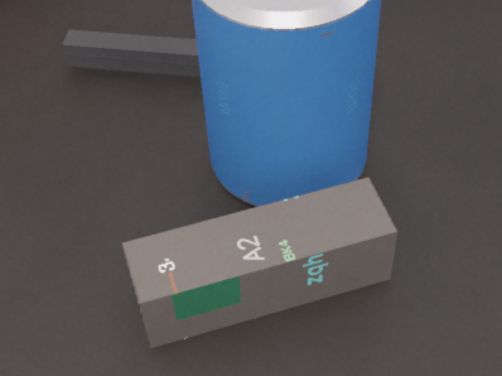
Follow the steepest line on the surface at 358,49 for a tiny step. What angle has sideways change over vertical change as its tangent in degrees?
0
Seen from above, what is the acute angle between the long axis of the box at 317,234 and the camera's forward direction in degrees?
76
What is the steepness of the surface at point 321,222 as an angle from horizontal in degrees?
0
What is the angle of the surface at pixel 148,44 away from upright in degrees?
89
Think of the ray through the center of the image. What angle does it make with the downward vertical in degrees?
41
